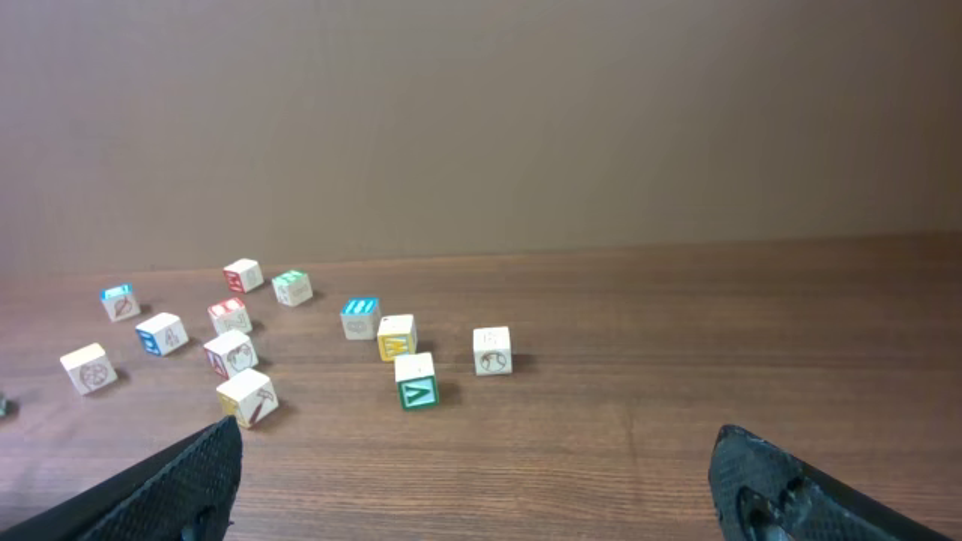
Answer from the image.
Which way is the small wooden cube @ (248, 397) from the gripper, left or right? Left
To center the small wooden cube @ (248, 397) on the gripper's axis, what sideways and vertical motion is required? 174 millimeters left, 170 millimeters down
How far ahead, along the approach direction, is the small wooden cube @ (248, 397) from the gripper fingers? 221 millimeters
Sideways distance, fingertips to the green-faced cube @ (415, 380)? 48 millimeters left
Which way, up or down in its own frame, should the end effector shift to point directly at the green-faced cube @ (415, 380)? Down
